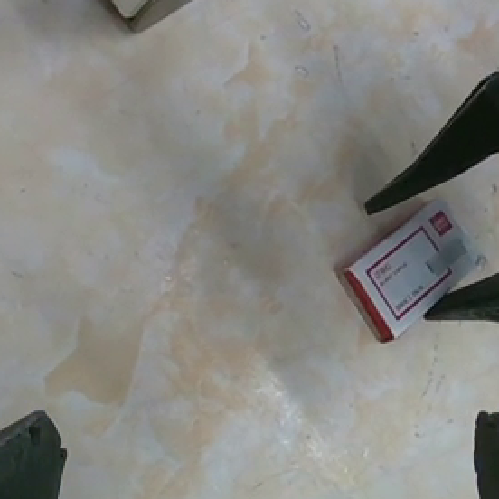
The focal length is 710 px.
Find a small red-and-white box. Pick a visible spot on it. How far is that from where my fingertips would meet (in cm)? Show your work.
Where the fingertips would meet: pixel (268, 434), depth ≈ 14.9 cm
Small red-and-white box: pixel (425, 259), depth ≈ 32.7 cm
Ahead = object depth - fingertip depth = 32.7 - 14.9 = 17.8 cm
Right of the fingertips ≈ 7.4 cm
Down from the fingertips ≈ -5.8 cm
Straight-line distance = sqrt(ahead^2 + right^2 + down^2) = sqrt(17.8^2 + 7.4^2 + (-5.8)^2) = 20.1 cm
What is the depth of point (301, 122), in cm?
32.2
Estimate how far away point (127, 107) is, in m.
0.285
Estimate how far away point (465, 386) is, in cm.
34.4
